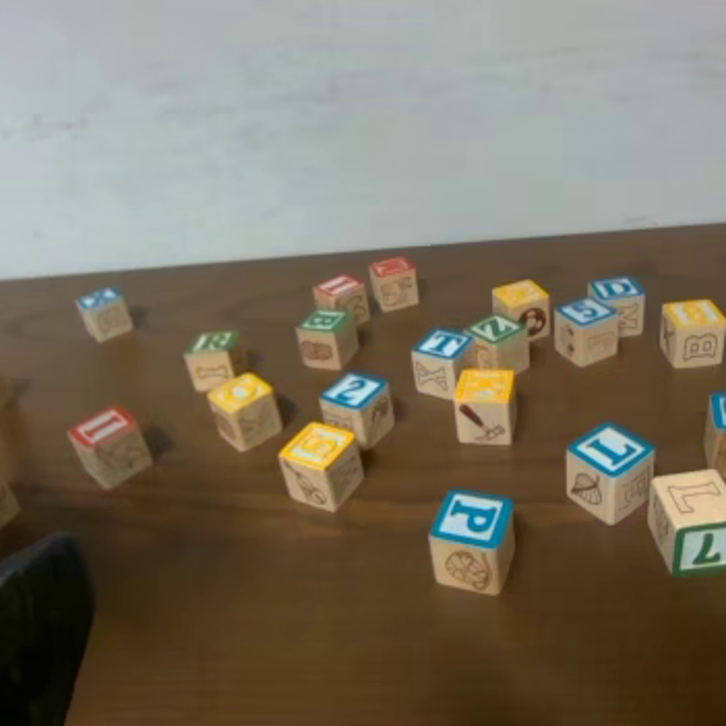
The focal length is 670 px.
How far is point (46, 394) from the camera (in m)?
0.477
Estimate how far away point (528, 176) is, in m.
0.588
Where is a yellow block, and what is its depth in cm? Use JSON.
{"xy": [245, 387], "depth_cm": 39.6}
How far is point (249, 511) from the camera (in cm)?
35.2
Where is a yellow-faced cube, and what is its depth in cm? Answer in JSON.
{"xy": [321, 456], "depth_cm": 33.6}
